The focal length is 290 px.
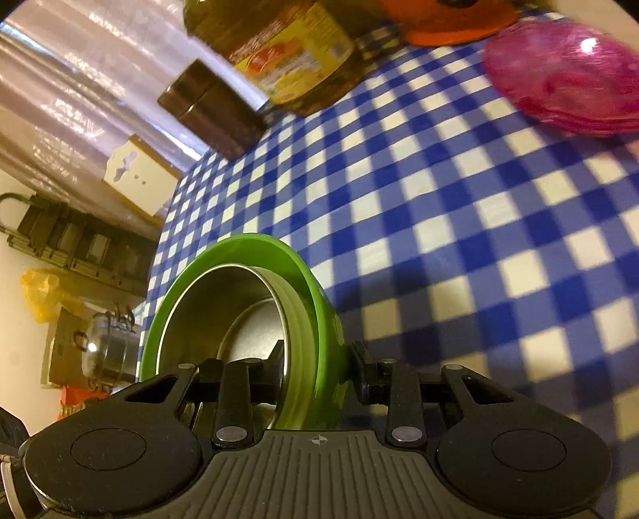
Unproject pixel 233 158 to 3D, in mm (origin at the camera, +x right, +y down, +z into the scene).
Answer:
(-156, -221, 521)

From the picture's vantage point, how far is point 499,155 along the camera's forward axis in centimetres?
20.7

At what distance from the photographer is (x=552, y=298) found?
14.7 centimetres

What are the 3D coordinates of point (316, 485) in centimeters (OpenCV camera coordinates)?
(0.0, 3.7, 4.4)

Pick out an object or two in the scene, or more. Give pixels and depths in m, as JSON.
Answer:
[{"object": "steel bowl", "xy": [208, 311], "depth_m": 0.177}]

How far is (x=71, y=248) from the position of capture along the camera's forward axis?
164.2cm

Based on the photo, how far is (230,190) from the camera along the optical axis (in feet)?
1.550

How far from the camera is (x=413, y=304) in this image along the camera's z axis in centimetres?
21.1

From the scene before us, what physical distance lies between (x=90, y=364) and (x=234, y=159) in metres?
0.856

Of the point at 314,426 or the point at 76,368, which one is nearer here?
the point at 314,426

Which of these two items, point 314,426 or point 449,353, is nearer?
point 314,426

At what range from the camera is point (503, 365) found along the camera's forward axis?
154mm

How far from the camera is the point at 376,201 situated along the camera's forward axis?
0.273 meters

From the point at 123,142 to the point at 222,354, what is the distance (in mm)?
1755

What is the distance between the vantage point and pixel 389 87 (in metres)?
0.334

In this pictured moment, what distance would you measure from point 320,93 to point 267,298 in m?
0.345

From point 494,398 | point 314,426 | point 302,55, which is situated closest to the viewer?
point 494,398

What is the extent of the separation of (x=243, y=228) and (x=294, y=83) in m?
0.222
